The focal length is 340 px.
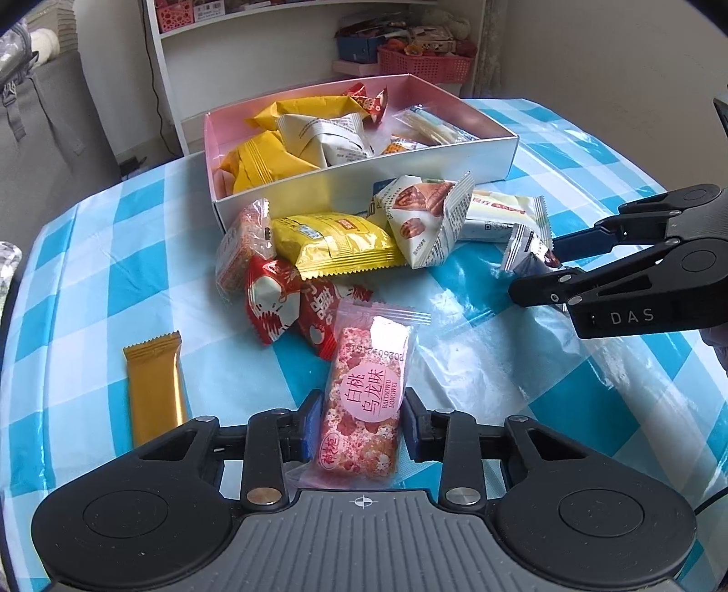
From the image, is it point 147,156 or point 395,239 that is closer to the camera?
point 395,239

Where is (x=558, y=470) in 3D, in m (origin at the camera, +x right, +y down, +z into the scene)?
(0.044, 0.035, 0.062)

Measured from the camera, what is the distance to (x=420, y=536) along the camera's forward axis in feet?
0.163

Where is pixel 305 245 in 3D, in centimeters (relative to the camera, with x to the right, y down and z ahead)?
(-2.8, -3.4, 16.0)

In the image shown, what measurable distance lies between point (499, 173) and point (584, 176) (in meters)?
0.133

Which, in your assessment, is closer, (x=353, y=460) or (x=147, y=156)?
(x=353, y=460)

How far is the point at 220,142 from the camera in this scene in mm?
319

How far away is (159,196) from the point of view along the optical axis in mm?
268

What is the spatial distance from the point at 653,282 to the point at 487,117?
240 millimetres

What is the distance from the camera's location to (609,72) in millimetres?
577

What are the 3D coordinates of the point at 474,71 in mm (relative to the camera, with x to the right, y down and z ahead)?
(376, -842, 906)

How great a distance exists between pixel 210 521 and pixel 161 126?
121.6 cm

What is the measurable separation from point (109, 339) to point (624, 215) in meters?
0.337

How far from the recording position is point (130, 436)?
14.6 cm

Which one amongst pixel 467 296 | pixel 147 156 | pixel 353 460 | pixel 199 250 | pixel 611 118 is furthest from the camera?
pixel 147 156

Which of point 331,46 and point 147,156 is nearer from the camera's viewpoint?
point 147,156

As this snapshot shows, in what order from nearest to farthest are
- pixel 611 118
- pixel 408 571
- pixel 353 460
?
1. pixel 408 571
2. pixel 353 460
3. pixel 611 118

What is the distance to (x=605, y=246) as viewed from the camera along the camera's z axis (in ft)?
0.546

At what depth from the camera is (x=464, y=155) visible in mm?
240

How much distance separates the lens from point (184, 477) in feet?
0.198

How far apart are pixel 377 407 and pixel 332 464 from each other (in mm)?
29

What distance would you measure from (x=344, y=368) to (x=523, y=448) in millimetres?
84

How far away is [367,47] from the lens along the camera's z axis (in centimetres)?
88.2
